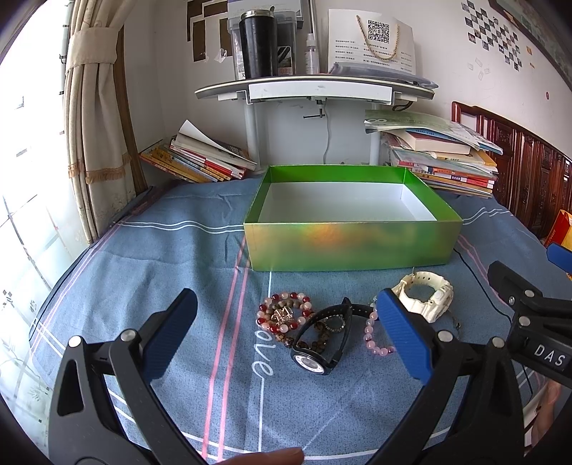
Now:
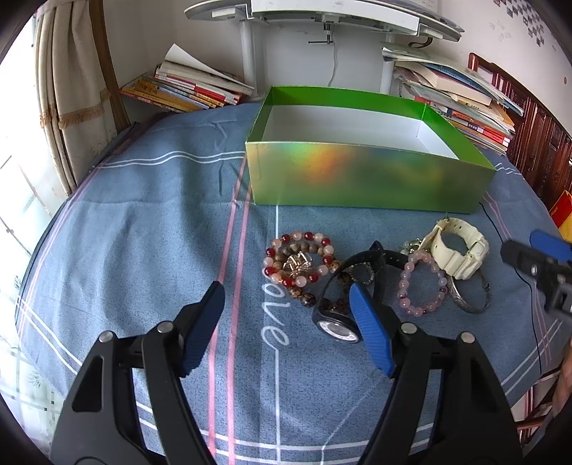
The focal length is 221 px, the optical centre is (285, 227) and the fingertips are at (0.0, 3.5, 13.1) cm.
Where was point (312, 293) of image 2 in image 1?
[291, 337]
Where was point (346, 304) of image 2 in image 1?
[319, 345]
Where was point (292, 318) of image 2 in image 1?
[276, 355]
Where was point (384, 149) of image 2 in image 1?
[361, 223]
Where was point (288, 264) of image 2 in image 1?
[275, 316]
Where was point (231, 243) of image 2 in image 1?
[233, 299]
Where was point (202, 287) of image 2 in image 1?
[208, 330]
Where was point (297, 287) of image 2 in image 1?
[280, 332]
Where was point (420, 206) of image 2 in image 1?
[393, 264]
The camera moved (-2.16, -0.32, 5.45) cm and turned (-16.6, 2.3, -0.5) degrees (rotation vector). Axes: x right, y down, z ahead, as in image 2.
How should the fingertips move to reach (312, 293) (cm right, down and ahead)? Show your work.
Same point in image 1: (291, 337)
Lens distortion: small
With the camera's turn undone = (291, 337) rotated by (16.6, -2.3, 0.5) degrees = (281, 265)
Shift in x = 281 - 312 = -31 px
Pixels from centre = 281 - 285 = -4 px
Depth = (focal length · move right - pixels from centre · move ahead) / shift = (221 · (-2.16) - (-4) · 5.45) / (-31) = (-477.36 - (-21.8)) / (-31) = -455.56 / (-31) = 14.7 cm
Right of the camera ≈ 1.8 cm
Down from the camera ≈ 4.6 cm
From the fingertips = (right, down, depth) - fingertips = (1.8, 4.6, 14.7) - (0.0, 3.5, 13.1) = (1.8, 1.1, 1.6) cm
Between the fingers? maybe
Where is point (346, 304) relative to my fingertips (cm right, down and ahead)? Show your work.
Same point in image 1: (319, 345)
Lens distortion: large, but it mostly cancels out here
With the camera's turn undone = (319, 345) rotated by (16.6, -2.3, 0.5) degrees = (306, 272)
Shift in x = 306 - 346 = -40 px
Pixels from centre = 306 - 285 = 21 px
Depth = (focal length · move right - pixels from centre · move ahead) / shift = (221 · (-2.16) - 21 · 5.45) / (-40) = (-477.36 - 114.45) / (-40) = -591.81 / (-40) = 14.8 cm
Right of the camera ≈ 4.4 cm
Down from the camera ≈ 5.6 cm
From the fingertips = (right, down, depth) - fingertips = (4.4, 5.6, 14.8) - (0.0, 3.5, 13.1) = (4.4, 2.1, 1.7) cm
Between the fingers? no
